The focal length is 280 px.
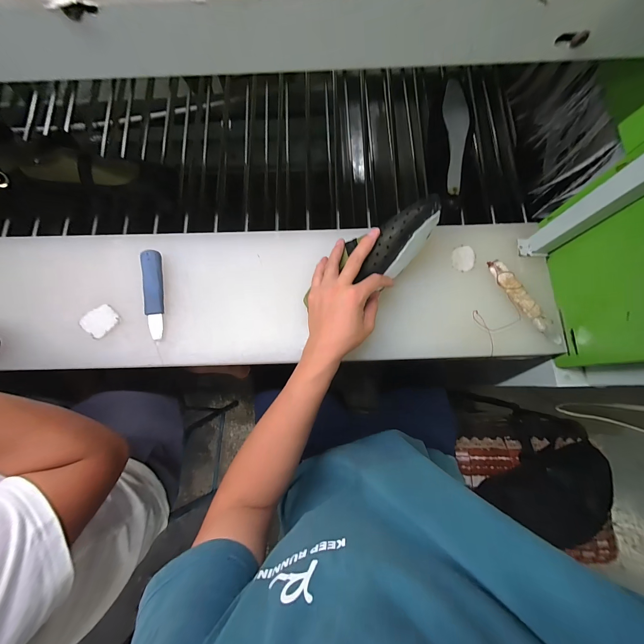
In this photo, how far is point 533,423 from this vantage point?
0.664 metres

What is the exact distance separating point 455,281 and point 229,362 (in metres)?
0.402

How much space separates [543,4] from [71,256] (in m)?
0.712

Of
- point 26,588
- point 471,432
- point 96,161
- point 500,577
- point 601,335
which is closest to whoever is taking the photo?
point 500,577

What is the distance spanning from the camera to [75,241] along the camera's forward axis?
1.639ft

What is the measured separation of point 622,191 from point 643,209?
0.038m

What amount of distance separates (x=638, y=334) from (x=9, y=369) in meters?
0.906

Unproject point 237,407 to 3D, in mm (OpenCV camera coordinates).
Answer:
(-349, 352, 1145)

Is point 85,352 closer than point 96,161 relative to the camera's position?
Yes

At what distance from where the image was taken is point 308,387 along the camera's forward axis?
0.377 metres

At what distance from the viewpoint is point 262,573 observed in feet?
0.806

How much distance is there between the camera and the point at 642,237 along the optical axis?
344 millimetres

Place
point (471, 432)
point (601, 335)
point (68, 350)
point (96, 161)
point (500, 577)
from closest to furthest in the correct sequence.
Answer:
1. point (500, 577)
2. point (601, 335)
3. point (68, 350)
4. point (96, 161)
5. point (471, 432)

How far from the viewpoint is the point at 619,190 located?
0.339 meters

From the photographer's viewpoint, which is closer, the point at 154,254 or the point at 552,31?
the point at 552,31

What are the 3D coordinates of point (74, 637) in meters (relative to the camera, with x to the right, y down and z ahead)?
(-0.346, 0.442, 0.389)

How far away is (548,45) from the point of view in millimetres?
268

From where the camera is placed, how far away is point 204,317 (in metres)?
0.472

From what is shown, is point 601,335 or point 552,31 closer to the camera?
point 552,31

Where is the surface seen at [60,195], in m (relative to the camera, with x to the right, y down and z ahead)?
(-0.566, -0.273, 0.601)

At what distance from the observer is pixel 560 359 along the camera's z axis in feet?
1.527

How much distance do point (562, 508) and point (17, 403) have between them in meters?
0.865

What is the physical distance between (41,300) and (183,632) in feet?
1.739
